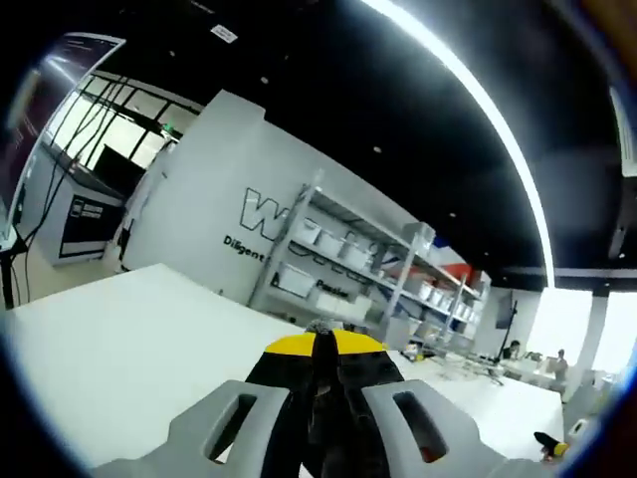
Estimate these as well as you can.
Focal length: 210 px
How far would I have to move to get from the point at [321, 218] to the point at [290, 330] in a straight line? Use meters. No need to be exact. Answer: 2.1 meters
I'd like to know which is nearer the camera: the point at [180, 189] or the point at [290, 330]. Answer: the point at [290, 330]
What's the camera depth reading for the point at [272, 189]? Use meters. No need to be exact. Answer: 2.5 meters
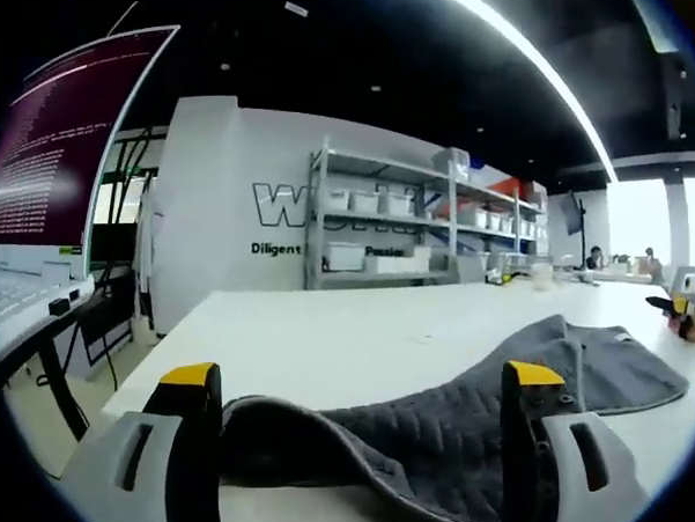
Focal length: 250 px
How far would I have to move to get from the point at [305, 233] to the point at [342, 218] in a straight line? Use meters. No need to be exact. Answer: 0.4 meters
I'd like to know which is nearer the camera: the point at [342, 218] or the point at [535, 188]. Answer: the point at [342, 218]
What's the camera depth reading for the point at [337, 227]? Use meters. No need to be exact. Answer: 2.7 meters
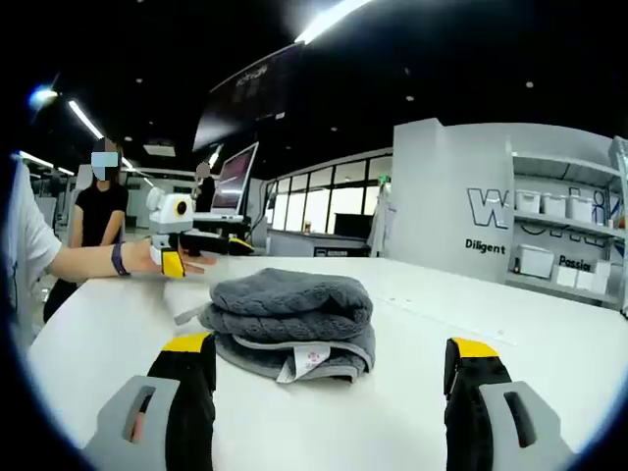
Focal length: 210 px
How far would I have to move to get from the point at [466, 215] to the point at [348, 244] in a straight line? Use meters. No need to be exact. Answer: 1.5 meters
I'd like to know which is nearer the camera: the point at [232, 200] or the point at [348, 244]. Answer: the point at [232, 200]
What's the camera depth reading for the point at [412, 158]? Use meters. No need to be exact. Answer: 2.5 meters
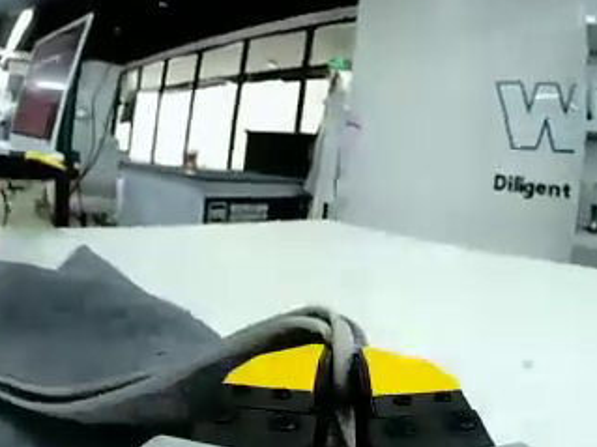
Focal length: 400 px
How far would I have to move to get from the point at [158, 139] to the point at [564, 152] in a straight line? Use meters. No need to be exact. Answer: 5.5 meters
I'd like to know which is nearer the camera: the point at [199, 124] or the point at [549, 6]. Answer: the point at [549, 6]
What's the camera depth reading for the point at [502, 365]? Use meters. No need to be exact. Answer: 0.3 meters
